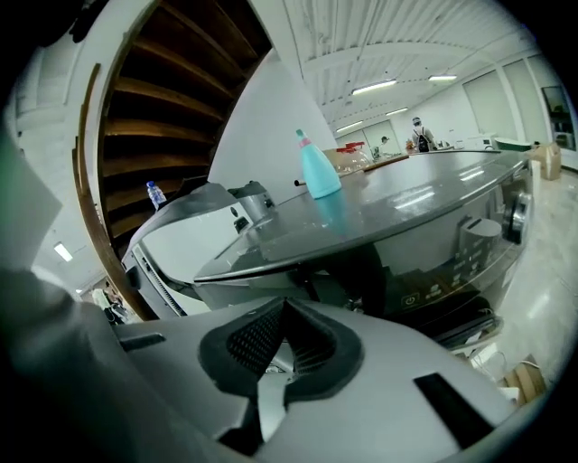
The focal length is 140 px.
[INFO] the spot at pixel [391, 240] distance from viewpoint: 9 cm
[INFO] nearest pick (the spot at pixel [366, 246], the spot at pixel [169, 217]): the spot at pixel [366, 246]
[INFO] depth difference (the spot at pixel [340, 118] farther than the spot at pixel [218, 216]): 309 cm
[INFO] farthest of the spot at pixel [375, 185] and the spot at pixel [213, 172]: the spot at pixel [213, 172]
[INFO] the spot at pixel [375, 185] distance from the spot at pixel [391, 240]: 17 cm
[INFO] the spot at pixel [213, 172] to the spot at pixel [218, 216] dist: 148 cm
